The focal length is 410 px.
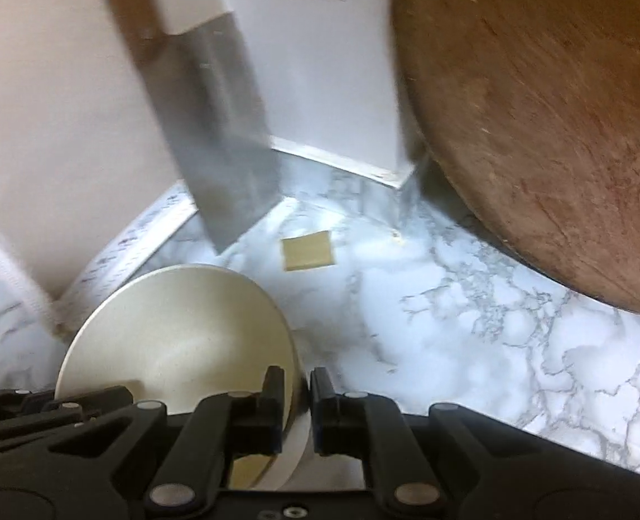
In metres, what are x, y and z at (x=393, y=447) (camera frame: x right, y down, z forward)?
(0.014, 0.035, 0.073)

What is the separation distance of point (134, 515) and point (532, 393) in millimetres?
286

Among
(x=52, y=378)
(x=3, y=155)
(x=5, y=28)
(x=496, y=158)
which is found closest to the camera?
(x=5, y=28)

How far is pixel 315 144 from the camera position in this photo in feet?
1.193

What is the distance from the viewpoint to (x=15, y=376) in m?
0.304

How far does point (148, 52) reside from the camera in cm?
23.6

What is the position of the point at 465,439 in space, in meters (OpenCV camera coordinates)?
(0.029, 0.035, 0.073)

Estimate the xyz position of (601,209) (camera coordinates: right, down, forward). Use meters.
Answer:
(0.198, -0.037, 0.242)

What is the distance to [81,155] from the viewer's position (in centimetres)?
24.3

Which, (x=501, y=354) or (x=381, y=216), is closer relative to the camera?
(x=501, y=354)

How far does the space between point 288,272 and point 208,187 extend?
9.9 centimetres

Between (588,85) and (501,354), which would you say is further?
(501,354)

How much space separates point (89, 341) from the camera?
162 millimetres

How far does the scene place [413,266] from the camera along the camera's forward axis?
0.346m

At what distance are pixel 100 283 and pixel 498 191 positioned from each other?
1.009 ft

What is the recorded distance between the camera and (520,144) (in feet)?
0.806

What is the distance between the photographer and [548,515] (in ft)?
0.151

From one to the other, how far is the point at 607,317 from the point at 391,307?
19.3 cm

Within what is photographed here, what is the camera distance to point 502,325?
301mm

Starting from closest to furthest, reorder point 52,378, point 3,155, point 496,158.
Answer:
point 3,155
point 496,158
point 52,378

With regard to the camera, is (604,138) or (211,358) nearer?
(211,358)

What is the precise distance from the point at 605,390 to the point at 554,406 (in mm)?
50

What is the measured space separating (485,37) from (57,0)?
25.6 cm
